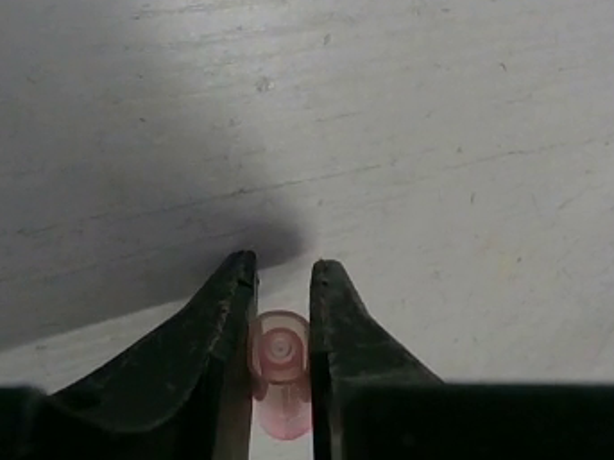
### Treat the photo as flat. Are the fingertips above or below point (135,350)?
above

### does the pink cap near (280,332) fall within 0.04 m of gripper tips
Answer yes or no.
yes

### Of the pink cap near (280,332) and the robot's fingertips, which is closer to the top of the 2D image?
the robot's fingertips

